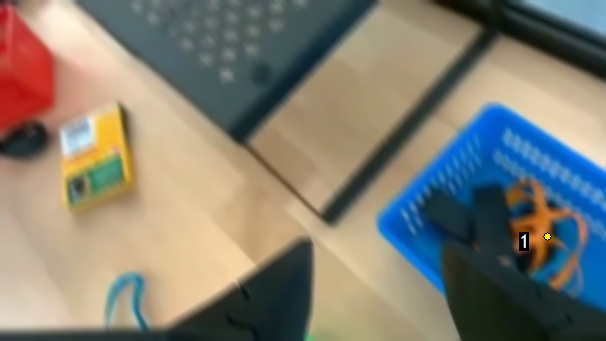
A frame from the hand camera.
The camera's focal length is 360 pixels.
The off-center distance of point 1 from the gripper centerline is 5 inches right.
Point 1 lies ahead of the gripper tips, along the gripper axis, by 4 inches.
